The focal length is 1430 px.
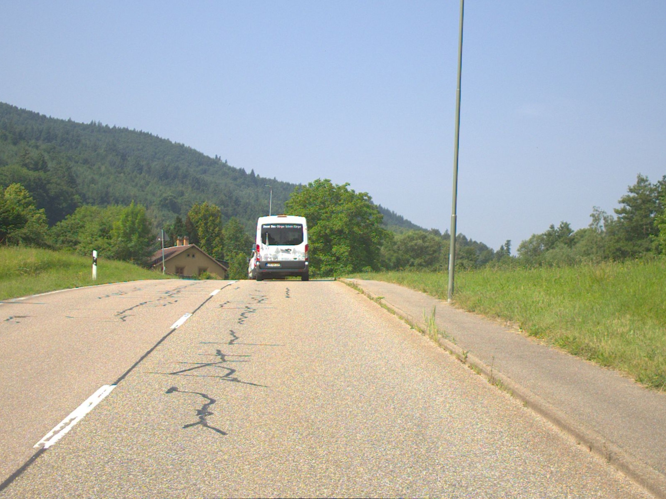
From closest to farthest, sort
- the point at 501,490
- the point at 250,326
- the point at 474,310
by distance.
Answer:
the point at 501,490
the point at 250,326
the point at 474,310

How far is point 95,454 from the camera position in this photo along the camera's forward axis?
960 centimetres

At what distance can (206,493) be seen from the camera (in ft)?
26.6

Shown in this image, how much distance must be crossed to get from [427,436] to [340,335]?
10.1m

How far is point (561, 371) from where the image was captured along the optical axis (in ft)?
49.4

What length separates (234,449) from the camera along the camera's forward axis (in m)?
9.85

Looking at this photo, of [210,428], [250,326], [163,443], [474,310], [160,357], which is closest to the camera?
[163,443]

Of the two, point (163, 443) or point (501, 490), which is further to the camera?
point (163, 443)

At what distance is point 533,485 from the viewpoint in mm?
8641

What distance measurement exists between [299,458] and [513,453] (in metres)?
1.54

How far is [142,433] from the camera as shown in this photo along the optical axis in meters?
10.5

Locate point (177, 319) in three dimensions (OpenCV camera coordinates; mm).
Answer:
(-2550, 1152, 23352)

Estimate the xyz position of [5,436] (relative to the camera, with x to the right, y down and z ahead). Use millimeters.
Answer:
(-2353, 1341, 10219)

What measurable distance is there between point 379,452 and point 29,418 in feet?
10.1

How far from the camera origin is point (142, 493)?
26.9 feet

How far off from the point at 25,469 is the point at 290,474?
1.66 metres

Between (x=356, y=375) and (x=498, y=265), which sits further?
(x=498, y=265)

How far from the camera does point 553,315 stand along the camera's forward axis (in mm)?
21371

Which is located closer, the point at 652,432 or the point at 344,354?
the point at 652,432

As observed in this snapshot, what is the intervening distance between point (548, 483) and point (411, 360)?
833 cm

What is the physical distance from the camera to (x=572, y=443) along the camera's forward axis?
10.4 metres

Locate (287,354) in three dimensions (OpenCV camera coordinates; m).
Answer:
(-0.57, 1.29, 17.67)

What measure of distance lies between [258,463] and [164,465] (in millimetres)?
603
